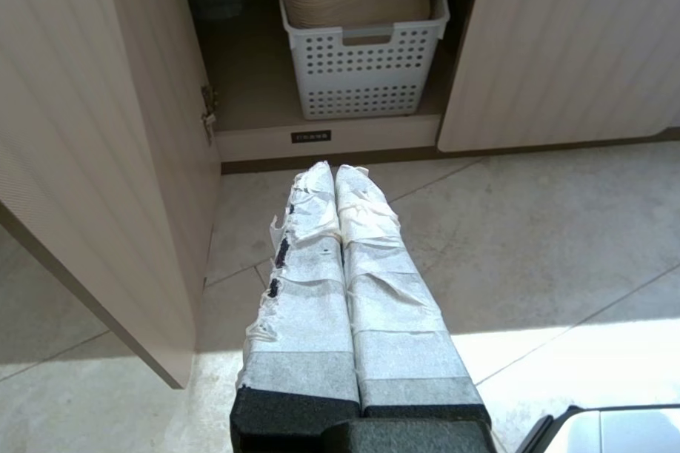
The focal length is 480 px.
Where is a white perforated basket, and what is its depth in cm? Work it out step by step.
Position in the image: (360, 78)
Endpoints: (294, 66), (443, 33)
Apparent span = √((443 - 294)² + (66 - 33)²) = 153 px
Physical span ≈ 24.3 cm
Depth = focal length × physical span / apparent span = 480 × 24.3 / 153 = 76.2 cm
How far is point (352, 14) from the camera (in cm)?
74.7
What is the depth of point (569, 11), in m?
0.653
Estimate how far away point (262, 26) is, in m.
1.089
